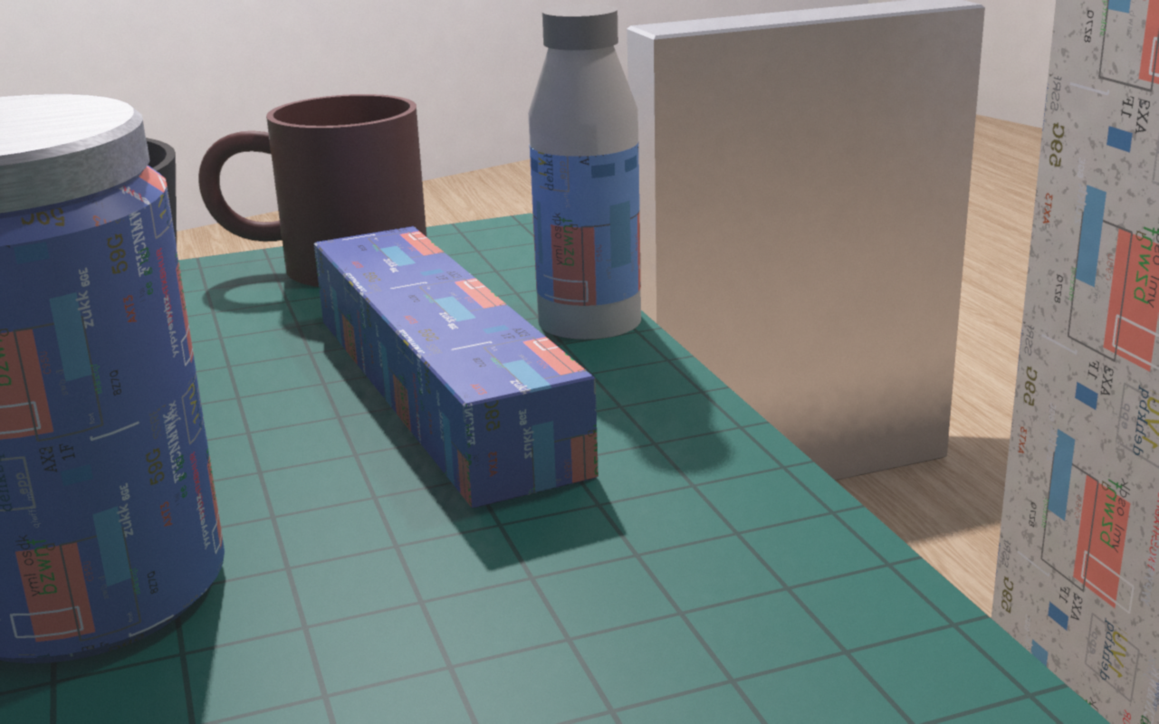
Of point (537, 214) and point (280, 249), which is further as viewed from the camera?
point (280, 249)

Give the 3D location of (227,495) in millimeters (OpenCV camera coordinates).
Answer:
(-117, 44, 448)

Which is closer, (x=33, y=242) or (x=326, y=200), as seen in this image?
(x=33, y=242)

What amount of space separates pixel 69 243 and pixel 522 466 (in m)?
0.166

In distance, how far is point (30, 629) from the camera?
1.157 feet

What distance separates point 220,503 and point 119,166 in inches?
5.70

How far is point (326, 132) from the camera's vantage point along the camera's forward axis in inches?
23.70

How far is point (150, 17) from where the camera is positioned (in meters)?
3.076

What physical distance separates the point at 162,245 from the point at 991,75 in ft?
13.121

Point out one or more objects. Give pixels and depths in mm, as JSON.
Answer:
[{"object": "box", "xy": [459, 366], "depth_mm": 446}]

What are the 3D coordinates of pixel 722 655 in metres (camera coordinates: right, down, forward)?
(0.038, 0.078, 0.357)

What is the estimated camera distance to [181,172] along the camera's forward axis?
3.229 meters

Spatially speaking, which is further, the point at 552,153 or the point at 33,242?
the point at 552,153

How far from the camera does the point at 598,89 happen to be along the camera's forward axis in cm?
52.8

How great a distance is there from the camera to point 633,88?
5.720ft

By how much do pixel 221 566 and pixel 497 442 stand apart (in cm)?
9.3

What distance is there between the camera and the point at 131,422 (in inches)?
13.66

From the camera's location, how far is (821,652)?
14.05 inches
